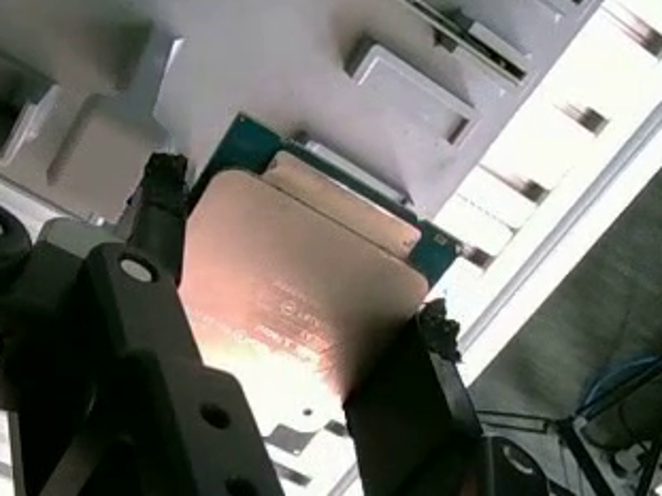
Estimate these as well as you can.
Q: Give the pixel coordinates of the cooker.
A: The camera can't see the cooker from here.
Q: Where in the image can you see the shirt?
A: I can't see the shirt here.
Q: Work out how far the cpu at pixel 303,290 is from the camera's viewpoint. Tell me briefly.
A: I'd estimate 143mm.
